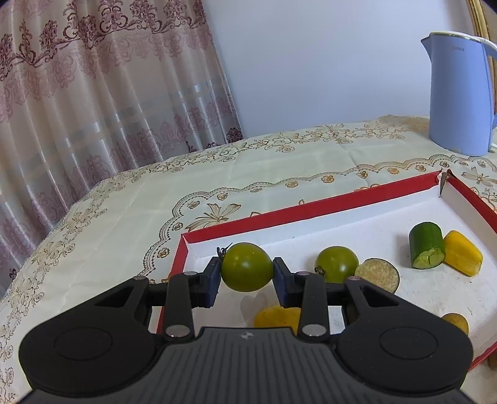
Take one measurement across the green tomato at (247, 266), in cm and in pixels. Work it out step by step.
True span ≈ 3.0 cm
Endpoints: (247, 242), (247, 292)
Apparent span = 292 - 242 = 50 px
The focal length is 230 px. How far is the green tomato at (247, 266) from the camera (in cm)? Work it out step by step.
Distance from the camera = focal length * true span / apparent span = 230 * 3.0 / 50 = 13.8 cm
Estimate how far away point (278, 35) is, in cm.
87.8
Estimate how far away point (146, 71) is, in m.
0.762
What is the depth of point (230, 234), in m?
0.231
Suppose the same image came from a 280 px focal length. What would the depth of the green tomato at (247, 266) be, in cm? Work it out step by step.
Distance from the camera = focal length * true span / apparent span = 280 * 3.0 / 50 = 16.8 cm
